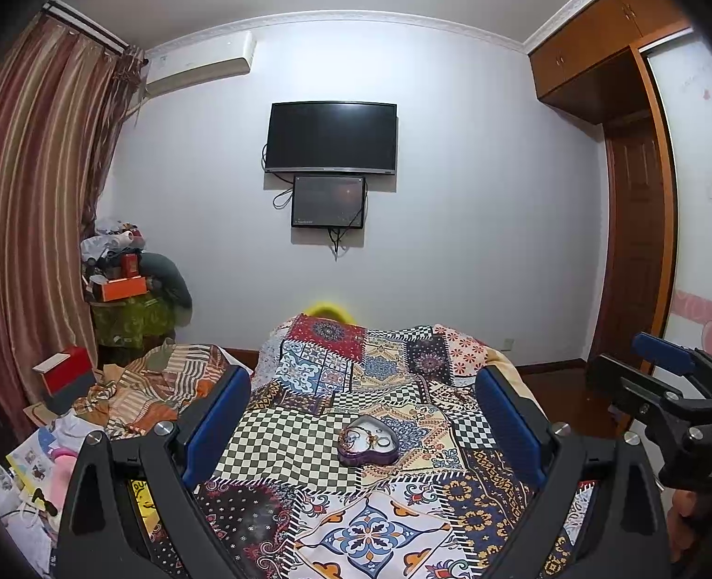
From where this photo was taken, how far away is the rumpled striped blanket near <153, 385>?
0.83 meters

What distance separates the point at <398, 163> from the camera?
1.52 meters

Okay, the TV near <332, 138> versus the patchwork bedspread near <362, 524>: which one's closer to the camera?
the patchwork bedspread

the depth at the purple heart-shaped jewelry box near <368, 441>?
0.43 meters

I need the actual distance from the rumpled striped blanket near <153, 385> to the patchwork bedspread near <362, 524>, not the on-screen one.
0.96 meters

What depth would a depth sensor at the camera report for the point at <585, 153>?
1.48 meters

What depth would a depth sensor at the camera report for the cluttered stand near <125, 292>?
1.17 meters

